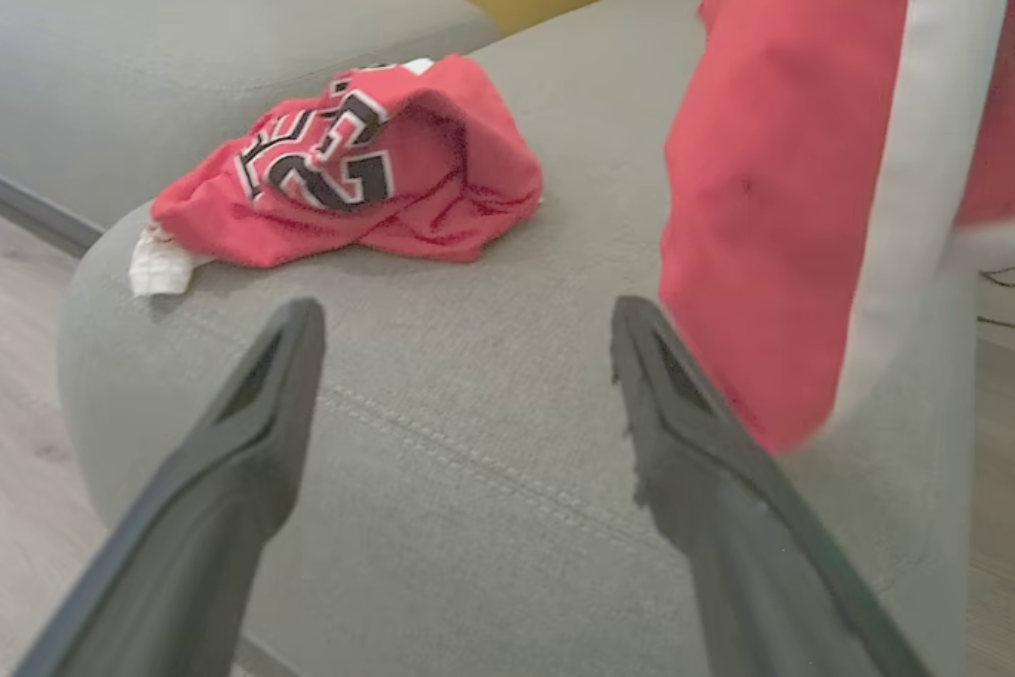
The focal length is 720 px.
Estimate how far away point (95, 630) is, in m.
0.061
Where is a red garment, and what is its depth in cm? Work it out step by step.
Position in the image: (389, 164)
Edge pixels: (198, 166), (533, 156)
Apparent size = sqrt((533 - 198)**2 + (166 - 156)**2) = 335 px
True size ~ 20.5 cm
Distance from the camera = focal length * true size / apparent size = 720 * 20.5 / 335 = 44.1 cm
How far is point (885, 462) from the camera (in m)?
0.327
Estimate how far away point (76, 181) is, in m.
0.892
